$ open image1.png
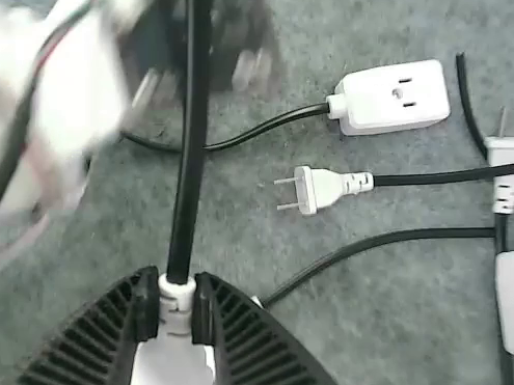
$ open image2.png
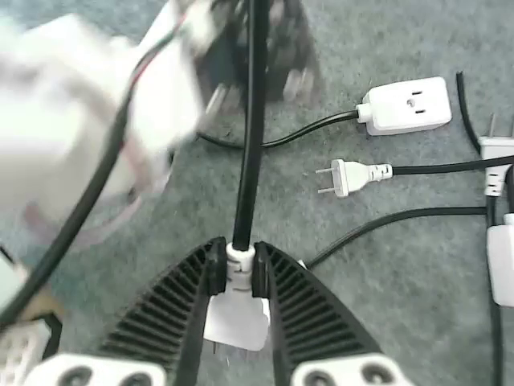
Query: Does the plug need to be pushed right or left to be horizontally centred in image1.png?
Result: left
